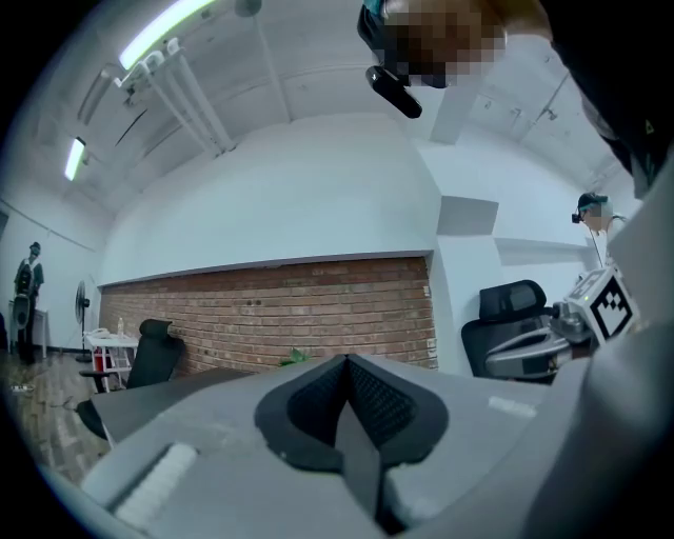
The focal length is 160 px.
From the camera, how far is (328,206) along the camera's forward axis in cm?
92.1

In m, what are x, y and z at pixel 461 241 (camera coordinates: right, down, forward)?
(0.665, -0.163, 0.736)

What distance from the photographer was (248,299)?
94.2 centimetres

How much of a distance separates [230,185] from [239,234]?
0.56 metres

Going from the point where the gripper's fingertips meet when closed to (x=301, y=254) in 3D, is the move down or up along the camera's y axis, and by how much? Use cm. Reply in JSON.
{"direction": "up", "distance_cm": 14.7}

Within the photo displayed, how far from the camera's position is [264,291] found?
37.29 inches

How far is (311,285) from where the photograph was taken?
3.063ft

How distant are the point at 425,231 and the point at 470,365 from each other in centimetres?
72.5

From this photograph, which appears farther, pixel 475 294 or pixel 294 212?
pixel 294 212

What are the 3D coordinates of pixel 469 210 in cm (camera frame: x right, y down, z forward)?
(67.5, -32.1, 66.5)

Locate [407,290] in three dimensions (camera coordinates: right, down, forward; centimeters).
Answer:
(39.0, 10.9, 88.0)

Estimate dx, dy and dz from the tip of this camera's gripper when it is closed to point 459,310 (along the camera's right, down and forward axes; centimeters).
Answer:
(56.2, 13.1, 53.2)

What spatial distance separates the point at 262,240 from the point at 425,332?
3.589 ft

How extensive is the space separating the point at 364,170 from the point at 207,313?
4.976 feet

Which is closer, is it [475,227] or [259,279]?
[475,227]

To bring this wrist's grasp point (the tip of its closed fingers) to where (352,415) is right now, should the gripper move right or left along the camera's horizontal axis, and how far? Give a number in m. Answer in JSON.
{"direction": "right", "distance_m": 0.034}

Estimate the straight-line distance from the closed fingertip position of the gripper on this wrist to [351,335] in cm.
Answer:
78.9

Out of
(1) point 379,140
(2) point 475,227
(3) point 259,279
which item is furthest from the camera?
(1) point 379,140

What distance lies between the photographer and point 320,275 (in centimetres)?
94.7

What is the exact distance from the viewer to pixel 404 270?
0.91 meters

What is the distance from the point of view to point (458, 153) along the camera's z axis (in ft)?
2.43

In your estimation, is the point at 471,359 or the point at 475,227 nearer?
the point at 471,359

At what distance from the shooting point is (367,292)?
2.943ft

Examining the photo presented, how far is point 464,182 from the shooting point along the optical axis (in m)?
0.66

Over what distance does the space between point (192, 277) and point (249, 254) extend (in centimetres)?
69.7

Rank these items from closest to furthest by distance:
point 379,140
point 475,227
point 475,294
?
point 475,294, point 475,227, point 379,140

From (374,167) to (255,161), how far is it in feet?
3.35
